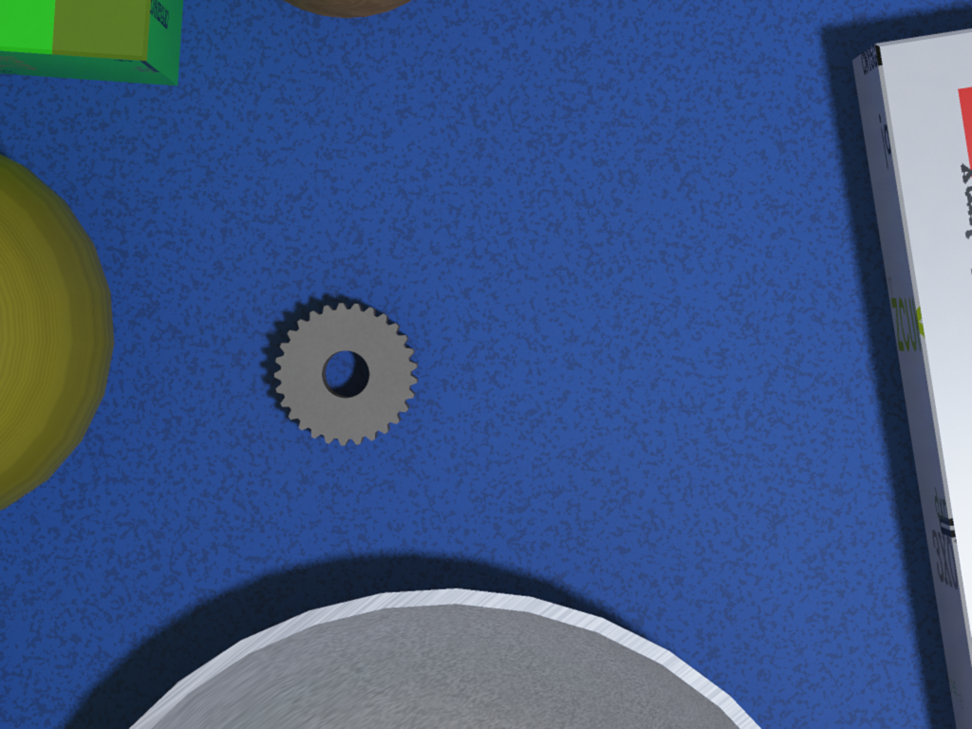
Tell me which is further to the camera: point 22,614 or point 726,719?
point 22,614

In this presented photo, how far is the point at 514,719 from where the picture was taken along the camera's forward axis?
1.988 feet

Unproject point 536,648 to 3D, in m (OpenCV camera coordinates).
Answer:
(0.010, 0.058, 0.590)

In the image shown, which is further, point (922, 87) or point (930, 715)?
point (930, 715)

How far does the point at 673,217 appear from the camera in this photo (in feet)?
2.019

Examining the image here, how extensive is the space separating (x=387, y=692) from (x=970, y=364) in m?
0.137

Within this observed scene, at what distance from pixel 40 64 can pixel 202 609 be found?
12.0cm

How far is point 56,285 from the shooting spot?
55.8 centimetres

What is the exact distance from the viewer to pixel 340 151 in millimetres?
615

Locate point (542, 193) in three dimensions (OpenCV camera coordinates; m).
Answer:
(0.012, -0.036, 0.615)

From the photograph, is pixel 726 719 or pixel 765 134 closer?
pixel 726 719

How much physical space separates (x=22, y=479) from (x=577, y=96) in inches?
5.65

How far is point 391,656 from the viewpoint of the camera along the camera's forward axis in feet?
1.950

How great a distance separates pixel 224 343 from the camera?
0.616 meters

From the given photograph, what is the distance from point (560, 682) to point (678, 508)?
0.155 ft

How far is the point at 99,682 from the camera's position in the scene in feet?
2.022

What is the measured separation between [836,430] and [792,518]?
0.021 metres

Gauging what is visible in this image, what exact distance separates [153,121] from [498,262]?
0.258 feet

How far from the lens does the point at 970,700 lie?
1.933 feet

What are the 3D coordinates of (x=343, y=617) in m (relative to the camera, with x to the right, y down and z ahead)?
(-0.028, 0.050, 0.576)

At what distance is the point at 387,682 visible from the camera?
0.600 metres
